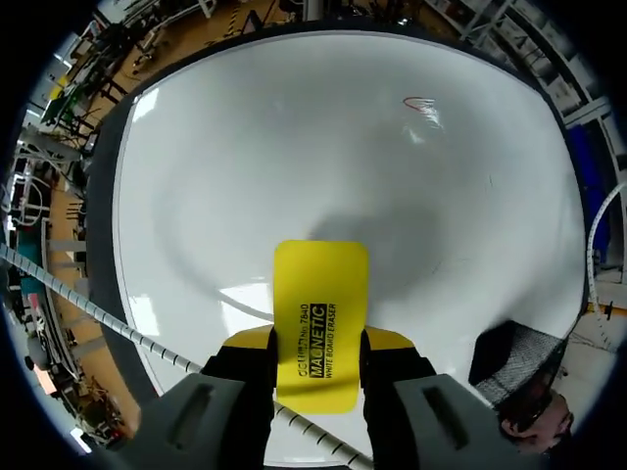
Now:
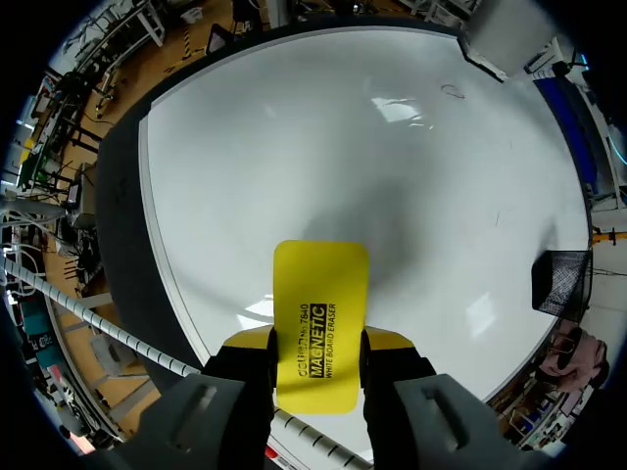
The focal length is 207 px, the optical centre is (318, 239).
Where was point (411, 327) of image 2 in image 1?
hidden
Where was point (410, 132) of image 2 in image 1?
[331, 147]
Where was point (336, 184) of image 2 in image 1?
[230, 194]
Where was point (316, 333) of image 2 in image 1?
moved
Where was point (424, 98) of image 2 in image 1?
[372, 109]
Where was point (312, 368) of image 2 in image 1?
moved
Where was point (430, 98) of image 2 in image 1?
[381, 110]
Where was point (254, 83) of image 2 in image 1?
[209, 88]
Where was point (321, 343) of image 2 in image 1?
moved
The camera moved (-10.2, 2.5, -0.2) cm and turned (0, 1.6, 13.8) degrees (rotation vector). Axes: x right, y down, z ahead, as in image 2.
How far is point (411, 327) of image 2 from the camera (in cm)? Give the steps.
Match in image 1: hidden, so can't triangulate
Depth by eye ~ 16.0 cm
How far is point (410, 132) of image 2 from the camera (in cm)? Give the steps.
Match in image 1: (331, 147)
Lens distortion: too large to triangulate
Depth by eye ~ 16.6 cm
